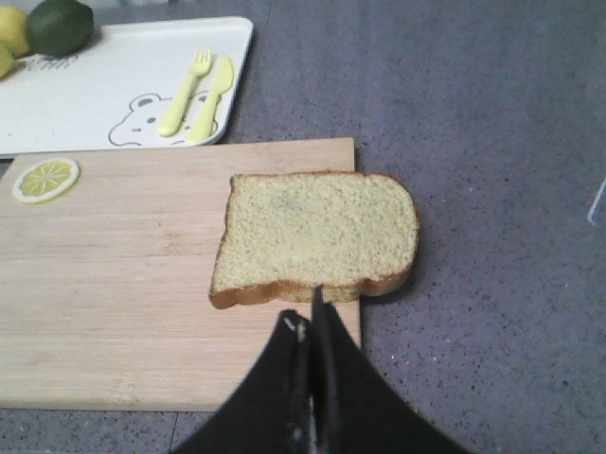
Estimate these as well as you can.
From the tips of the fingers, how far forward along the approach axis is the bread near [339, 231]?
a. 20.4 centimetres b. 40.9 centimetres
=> a
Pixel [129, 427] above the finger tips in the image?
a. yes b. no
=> b
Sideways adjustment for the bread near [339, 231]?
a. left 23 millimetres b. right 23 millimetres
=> b
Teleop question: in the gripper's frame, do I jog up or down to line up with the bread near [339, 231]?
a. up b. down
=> b
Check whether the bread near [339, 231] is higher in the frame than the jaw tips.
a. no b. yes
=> b
